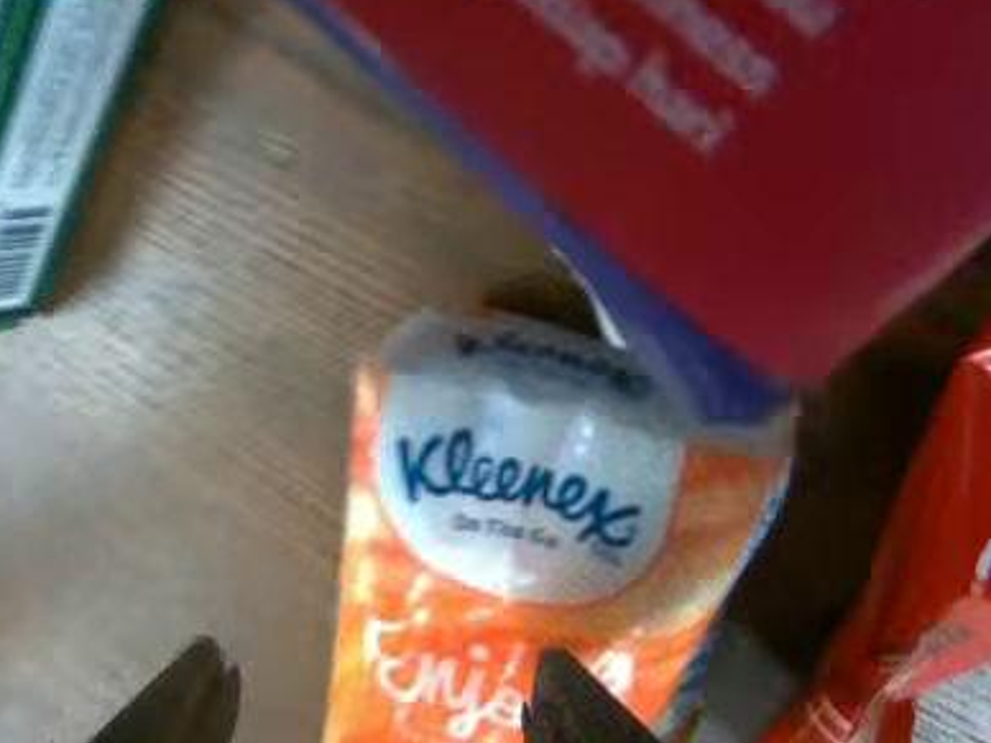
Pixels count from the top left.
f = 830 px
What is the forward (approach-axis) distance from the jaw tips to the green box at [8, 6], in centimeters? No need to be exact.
6 cm.
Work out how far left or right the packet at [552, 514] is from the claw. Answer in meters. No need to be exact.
Right: 0.02 m.
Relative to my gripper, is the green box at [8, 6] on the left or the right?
Left.
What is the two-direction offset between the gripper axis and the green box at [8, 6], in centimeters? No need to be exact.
Left: 5 cm, up: 7 cm.
